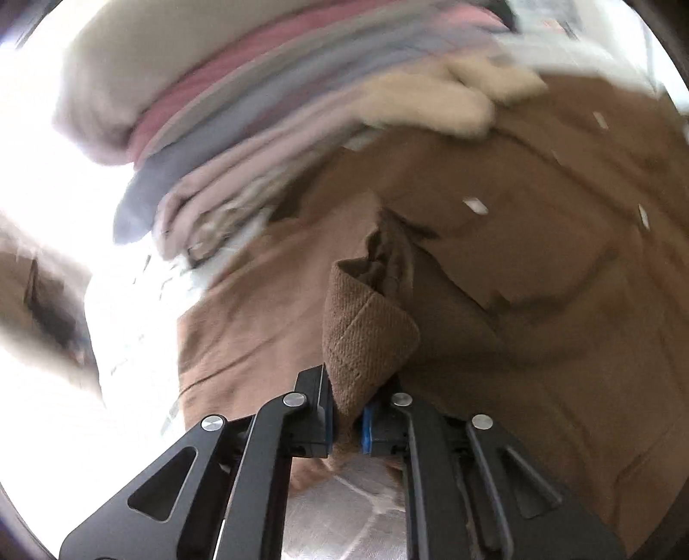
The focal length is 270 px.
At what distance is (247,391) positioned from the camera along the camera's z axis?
152 mm

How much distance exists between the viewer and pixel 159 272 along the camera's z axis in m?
0.42

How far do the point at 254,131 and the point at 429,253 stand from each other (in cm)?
31.6

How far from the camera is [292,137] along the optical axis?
32.0 centimetres

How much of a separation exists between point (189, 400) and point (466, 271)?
22.1 cm

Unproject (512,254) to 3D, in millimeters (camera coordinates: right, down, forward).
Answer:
(108, -19, 143)

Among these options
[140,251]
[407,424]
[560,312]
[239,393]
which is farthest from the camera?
[140,251]

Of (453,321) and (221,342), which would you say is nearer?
(453,321)

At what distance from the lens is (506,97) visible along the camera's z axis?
234 mm

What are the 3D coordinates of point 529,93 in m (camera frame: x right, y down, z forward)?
(0.259, -0.262, 0.225)

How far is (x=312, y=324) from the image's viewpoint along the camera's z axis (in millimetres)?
157

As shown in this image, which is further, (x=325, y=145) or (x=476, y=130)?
(x=325, y=145)

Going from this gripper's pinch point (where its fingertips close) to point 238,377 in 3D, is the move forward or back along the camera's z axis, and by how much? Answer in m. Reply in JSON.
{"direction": "forward", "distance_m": 0.033}

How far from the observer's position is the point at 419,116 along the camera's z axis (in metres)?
0.23

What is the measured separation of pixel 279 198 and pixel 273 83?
202mm

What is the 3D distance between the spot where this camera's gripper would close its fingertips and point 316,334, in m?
0.03

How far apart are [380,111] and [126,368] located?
49.8cm

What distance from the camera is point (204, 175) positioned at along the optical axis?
307mm

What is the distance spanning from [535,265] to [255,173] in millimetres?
327

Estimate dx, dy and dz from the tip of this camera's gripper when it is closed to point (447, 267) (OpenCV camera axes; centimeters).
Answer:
(6.6, -4.5, 2.5)

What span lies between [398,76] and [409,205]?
0.21m

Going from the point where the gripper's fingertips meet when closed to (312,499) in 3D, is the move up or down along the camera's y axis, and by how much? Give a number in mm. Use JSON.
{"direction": "down", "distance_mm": 95}

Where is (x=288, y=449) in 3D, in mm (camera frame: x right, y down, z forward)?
(-15, 46, 63)

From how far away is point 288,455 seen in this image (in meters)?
0.06

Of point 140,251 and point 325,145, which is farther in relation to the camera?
point 140,251

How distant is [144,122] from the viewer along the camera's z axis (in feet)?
0.79

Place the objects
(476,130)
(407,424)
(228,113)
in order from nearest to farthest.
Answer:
1. (407,424)
2. (476,130)
3. (228,113)
